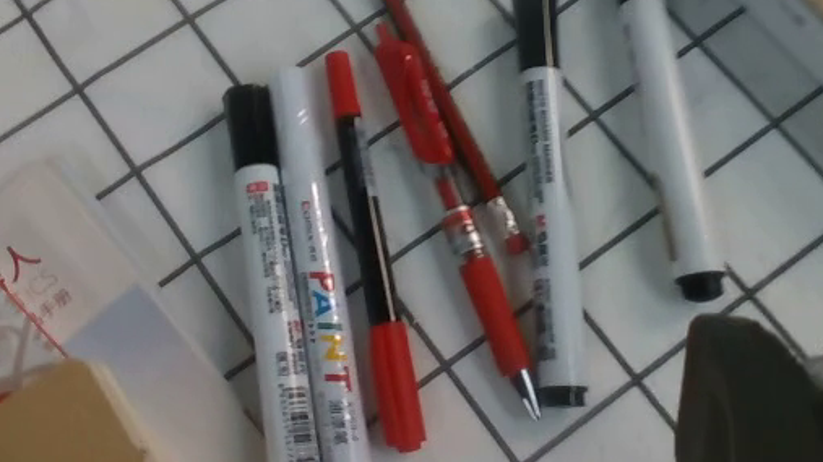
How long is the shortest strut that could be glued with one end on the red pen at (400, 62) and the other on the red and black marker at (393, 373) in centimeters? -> 1 cm
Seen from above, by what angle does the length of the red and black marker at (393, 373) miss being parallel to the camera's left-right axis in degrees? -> 79 degrees
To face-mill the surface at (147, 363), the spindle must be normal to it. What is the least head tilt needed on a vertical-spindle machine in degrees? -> 4 degrees
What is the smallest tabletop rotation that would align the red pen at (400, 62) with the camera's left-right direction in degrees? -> 70 degrees
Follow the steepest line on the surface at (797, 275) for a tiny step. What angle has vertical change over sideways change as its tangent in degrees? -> 0 degrees
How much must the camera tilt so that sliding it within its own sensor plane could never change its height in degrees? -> 16 degrees
